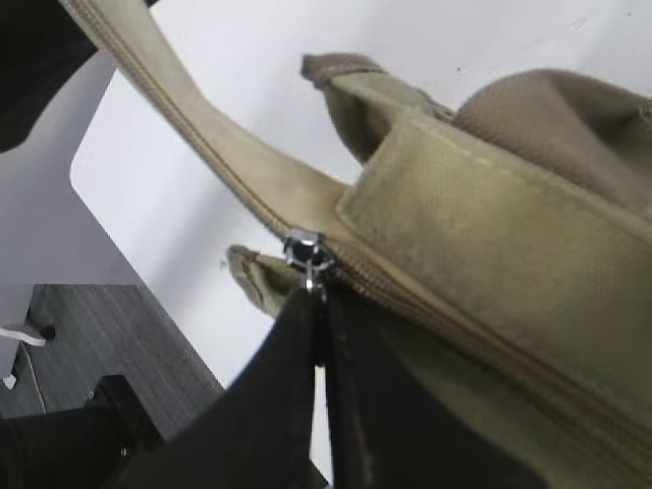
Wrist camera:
Operator: depth check: pixel 146,390 vs pixel 594,371, which is farther
Robot: pixel 146,390
Operator: Distance of pixel 202,189 from the lens (mm)? Number only.
Robot: 472
Operator: Find the depth of pixel 102,347. Report lengths in mm. Number only.
Robot: 1749
Operator: Tell me how far into the scene pixel 313,102 sits, measured from the camera. Report lengths in mm. Number only.
Robot: 401
